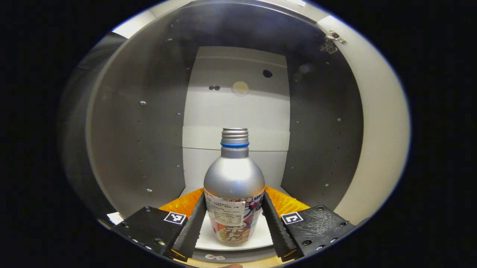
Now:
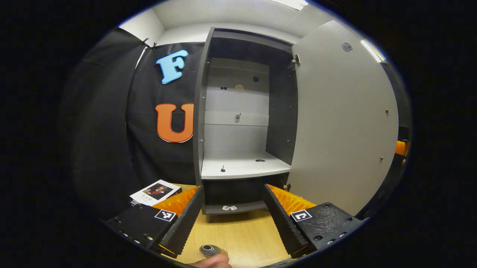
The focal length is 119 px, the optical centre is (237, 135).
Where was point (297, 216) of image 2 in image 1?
on the gripper
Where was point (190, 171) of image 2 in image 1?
hidden
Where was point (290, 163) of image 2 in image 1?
hidden
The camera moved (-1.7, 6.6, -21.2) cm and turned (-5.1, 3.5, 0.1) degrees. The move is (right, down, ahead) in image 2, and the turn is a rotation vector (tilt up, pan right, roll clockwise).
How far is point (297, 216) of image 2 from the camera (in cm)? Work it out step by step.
Same point in image 1: it moves with the camera, so can't triangulate
Depth ≈ 6.3 cm
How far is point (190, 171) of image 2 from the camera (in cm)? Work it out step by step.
Same point in image 1: hidden, so can't triangulate
Depth ≈ 67.6 cm
